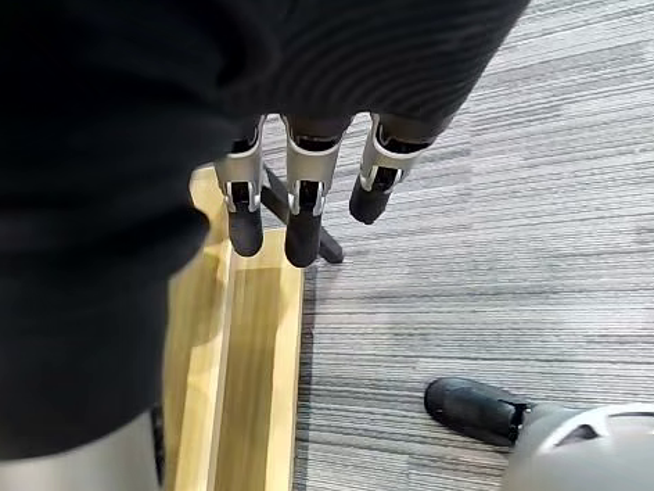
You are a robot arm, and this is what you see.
depth from camera for pixel (x=588, y=67)
Report lengths in centimeters. No need to be exact. Spell it out.
=> Sixty centimetres.
depth from camera for the grey striped carpet @ (x=535, y=204)
Report lengths in centimeters. No need to be exact. Spell it out.
=> Fifty-six centimetres.
depth from camera for pixel (x=290, y=393)
Report lengths in centimeters. No need to be exact. Spell it out.
=> Forty-nine centimetres.
depth from camera for pixel (x=327, y=115)
Report lengths in centimeters. No need to be exact. Spell it out.
=> Eight centimetres.
depth from camera for pixel (x=532, y=45)
Report lengths in centimeters. No need to be exact. Spell it out.
=> Sixty-three centimetres.
depth from camera for pixel (x=511, y=81)
Report lengths in centimeters. No need to be exact. Spell it out.
=> Sixty-three centimetres.
